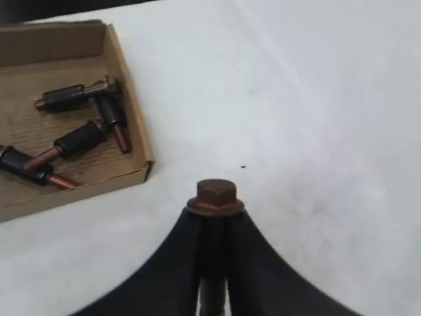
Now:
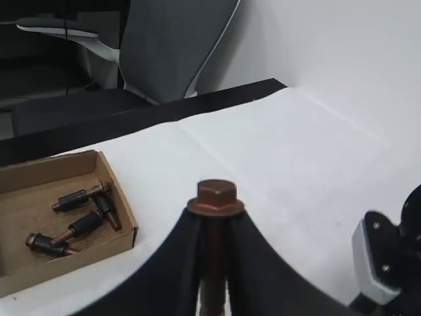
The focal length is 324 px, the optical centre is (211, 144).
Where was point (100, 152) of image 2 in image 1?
[110, 25]
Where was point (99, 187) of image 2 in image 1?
[104, 85]
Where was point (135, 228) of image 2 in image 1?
[150, 163]
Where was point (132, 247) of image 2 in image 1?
[144, 181]
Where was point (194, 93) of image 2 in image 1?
out of view
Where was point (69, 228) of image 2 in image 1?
[54, 146]
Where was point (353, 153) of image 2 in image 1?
out of view
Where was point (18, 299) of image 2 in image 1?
out of view
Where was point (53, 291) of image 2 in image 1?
[29, 233]
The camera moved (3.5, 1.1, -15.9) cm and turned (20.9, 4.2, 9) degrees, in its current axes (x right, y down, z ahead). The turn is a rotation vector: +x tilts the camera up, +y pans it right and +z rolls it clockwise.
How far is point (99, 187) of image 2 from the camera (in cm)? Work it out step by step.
Same point in image 1: (104, 85)
Lens distortion: small
Without the rotation = (104, 85) rotated by (-20.9, -4.2, -9) degrees = (77, 224)
Shift in y = 224 - 187 = 37 px
Pixels from centre = 224 - 144 = 80 px
Depth = (focal length * move down - pixels from centre * move ahead) / shift = (324 * 1.1 - 80 * (-15.9)) / 37 = (356.4 - (-1272)) / 37 = 1628.4 / 37 = 44.0 cm
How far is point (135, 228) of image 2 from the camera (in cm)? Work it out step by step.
Same point in image 1: (150, 163)
Lens distortion: small
Without the rotation = (150, 163) rotated by (-20.9, -4.2, -9) degrees = (132, 304)
Shift in y = 304 - 228 = 76 px
Pixels from centre = 304 - 144 = 160 px
Depth = (focal length * move down - pixels from centre * move ahead) / shift = (324 * 1.1 - 160 * (-15.9)) / 76 = (356.4 - (-2544)) / 76 = 2900.4 / 76 = 38.2 cm
